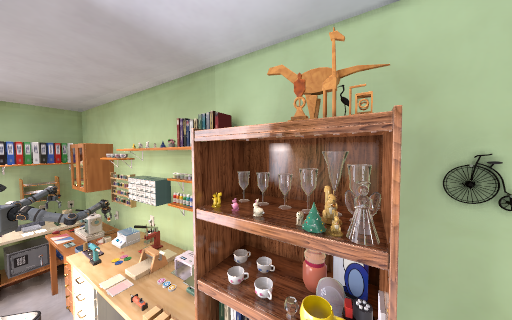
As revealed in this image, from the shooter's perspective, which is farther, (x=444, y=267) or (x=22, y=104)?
(x=22, y=104)

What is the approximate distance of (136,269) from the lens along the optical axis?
136.0 centimetres

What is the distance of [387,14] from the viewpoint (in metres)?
0.851

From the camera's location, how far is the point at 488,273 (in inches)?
28.21

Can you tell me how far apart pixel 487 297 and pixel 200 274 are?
1.200 meters

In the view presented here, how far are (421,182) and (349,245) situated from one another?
0.567 metres

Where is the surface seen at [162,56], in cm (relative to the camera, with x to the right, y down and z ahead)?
(-66.2, -73.3, 129.3)

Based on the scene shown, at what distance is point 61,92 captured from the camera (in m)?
2.041

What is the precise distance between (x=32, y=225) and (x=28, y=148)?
101.1 centimetres

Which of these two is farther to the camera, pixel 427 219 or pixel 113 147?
pixel 113 147

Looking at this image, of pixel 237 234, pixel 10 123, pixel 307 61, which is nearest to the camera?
pixel 307 61

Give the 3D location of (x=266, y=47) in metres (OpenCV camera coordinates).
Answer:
(0.068, -0.731, 1.186)

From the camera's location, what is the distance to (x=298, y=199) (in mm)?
1008

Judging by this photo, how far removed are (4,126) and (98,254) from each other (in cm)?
247.2

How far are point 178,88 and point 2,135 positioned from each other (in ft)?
8.798

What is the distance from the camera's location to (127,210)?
7.508 ft

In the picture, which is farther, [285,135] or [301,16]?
[301,16]

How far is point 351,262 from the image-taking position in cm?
75.9

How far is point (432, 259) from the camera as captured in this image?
80.2 cm

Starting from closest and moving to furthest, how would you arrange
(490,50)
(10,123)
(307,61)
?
1. (490,50)
2. (307,61)
3. (10,123)

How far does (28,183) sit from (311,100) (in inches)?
153.56

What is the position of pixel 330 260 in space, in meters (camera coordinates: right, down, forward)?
(0.381, 0.513, 0.932)

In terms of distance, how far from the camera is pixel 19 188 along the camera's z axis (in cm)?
248.2
